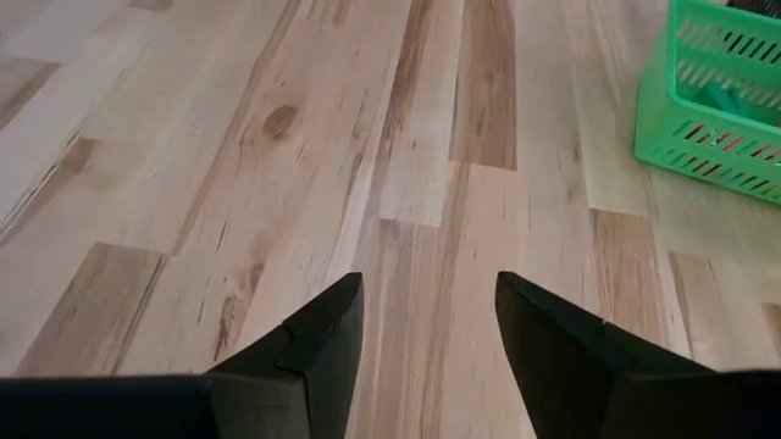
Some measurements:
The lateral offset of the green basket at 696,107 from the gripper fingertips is 14.6 cm right.
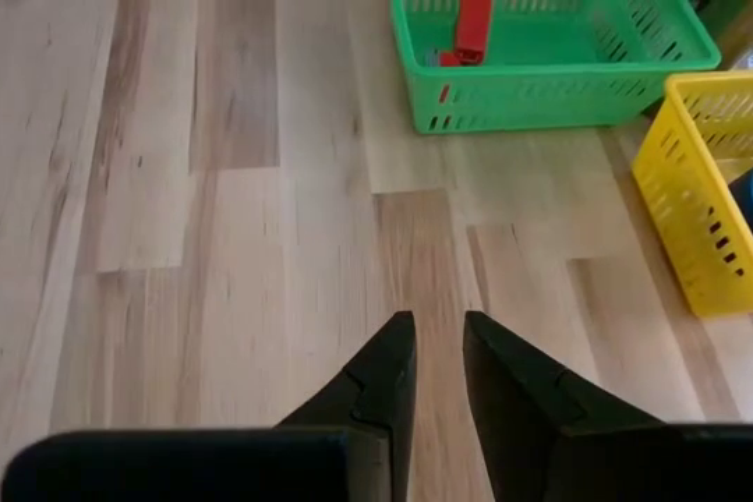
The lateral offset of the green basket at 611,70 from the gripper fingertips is 8.1 cm right.
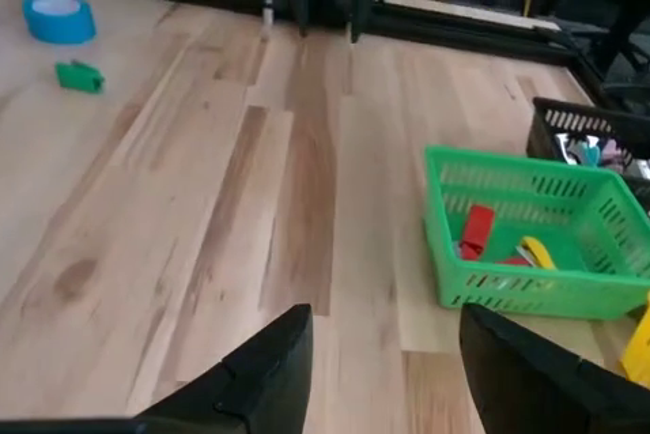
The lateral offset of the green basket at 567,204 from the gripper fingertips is 15.7 cm right.
